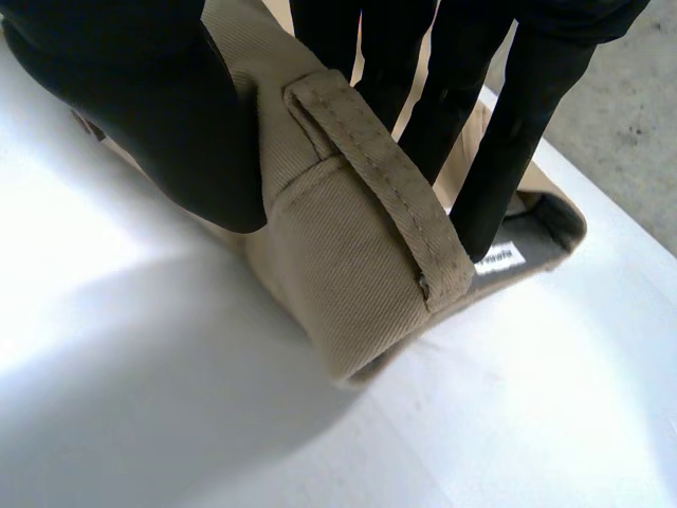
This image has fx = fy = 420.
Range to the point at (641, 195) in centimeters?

53.4 cm

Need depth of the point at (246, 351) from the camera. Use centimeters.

15.0 cm

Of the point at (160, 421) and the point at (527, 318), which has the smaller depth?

The point at (160, 421)

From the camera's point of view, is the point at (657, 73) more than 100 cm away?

No

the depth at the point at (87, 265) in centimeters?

14.4 cm

